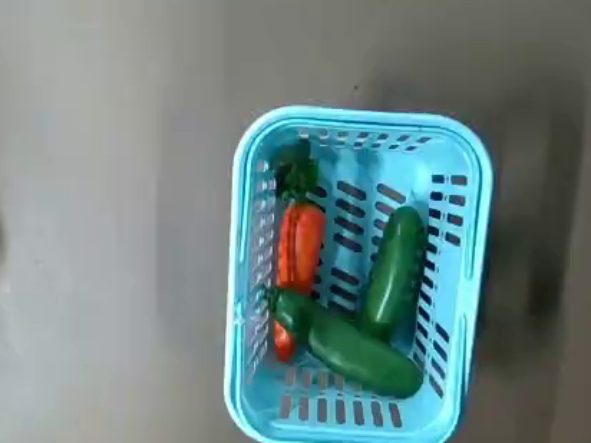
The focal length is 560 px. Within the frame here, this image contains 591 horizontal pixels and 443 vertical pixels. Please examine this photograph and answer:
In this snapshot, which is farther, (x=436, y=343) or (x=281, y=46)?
(x=281, y=46)

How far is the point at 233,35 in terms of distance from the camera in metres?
0.57

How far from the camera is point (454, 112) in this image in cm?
56.6

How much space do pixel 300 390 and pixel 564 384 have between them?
29.7cm

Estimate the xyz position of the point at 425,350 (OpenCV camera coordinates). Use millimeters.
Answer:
(126, 125, 527)

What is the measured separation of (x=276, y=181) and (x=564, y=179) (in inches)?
11.62

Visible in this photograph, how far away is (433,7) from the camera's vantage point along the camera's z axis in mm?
557

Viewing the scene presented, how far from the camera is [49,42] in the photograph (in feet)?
1.90

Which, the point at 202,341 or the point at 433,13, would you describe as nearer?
the point at 433,13

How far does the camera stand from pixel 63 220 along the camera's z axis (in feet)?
1.95

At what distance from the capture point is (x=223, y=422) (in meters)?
0.61

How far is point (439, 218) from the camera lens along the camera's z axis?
20.24 inches

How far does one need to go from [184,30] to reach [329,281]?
0.958 feet

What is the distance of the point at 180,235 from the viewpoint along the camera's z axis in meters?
0.59

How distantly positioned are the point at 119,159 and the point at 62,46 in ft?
0.41

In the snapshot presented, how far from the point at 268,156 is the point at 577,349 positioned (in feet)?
1.28

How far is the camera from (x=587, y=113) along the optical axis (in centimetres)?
55.9

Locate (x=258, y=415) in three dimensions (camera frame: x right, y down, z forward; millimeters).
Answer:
(-31, 166, 462)

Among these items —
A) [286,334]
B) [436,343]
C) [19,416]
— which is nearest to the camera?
[436,343]

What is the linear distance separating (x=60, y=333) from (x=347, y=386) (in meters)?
0.32

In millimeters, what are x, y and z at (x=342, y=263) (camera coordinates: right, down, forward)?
(49, 45, 586)

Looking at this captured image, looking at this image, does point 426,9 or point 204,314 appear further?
point 204,314

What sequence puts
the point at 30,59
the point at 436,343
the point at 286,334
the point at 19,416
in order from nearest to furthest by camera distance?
the point at 436,343, the point at 286,334, the point at 30,59, the point at 19,416
